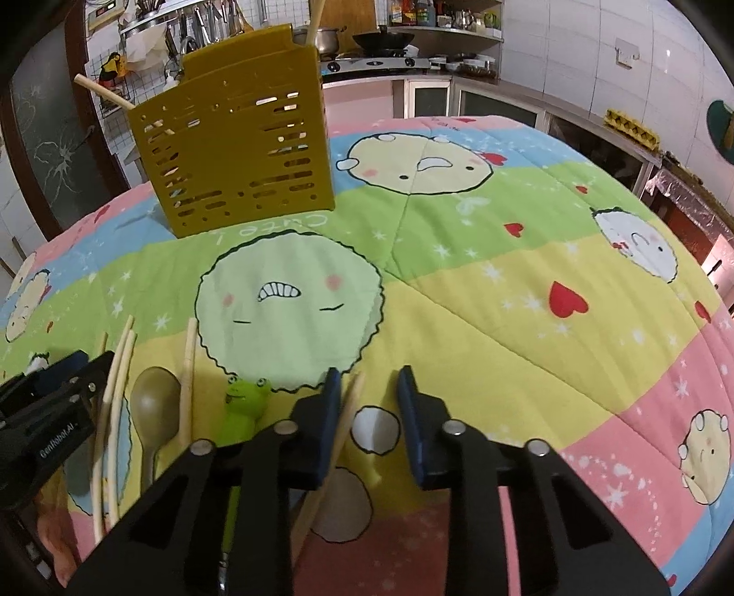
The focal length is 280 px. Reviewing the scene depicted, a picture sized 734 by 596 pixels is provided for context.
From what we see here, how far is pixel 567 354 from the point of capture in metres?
0.12

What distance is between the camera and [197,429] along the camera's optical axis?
4.19 inches

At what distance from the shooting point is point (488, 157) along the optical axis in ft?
0.83

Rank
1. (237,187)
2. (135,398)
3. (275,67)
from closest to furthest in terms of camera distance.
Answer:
(135,398) < (275,67) < (237,187)

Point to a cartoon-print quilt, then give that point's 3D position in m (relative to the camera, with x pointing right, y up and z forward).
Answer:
(482, 284), at (0.064, 0.009, 0.149)

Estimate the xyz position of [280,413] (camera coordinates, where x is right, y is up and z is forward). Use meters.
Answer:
(-0.039, -0.050, 0.114)

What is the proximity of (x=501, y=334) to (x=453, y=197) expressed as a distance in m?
0.12

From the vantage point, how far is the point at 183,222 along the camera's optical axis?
20.1 centimetres

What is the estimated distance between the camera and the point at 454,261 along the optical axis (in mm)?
162

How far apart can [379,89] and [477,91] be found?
1.618ft

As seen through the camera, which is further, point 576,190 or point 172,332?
point 576,190

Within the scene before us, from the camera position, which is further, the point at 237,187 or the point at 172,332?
the point at 237,187

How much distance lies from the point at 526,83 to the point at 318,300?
1.99 meters

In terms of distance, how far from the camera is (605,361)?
0.357 feet

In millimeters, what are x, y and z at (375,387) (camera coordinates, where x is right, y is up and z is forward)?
(3, -38, 119)

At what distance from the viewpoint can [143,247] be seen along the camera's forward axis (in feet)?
0.66

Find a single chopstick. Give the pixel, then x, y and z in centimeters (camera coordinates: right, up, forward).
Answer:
(349, 413), at (-0.8, -4.7, 11.2)

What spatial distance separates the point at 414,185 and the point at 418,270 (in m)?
0.10

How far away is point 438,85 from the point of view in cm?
109.8
